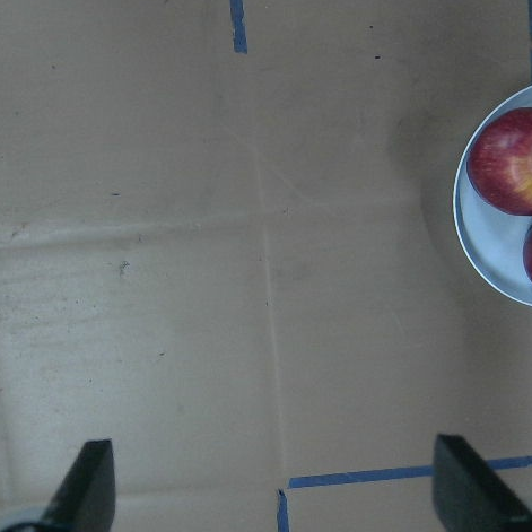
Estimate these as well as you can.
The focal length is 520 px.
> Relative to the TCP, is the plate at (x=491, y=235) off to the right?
yes
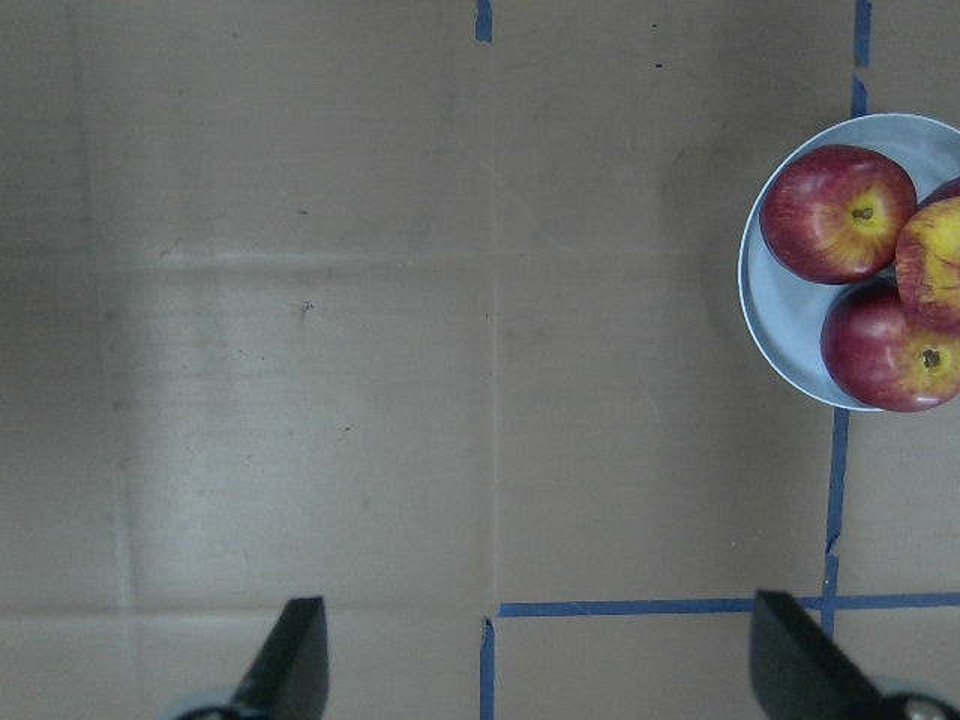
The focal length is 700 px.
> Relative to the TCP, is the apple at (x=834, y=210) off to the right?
yes
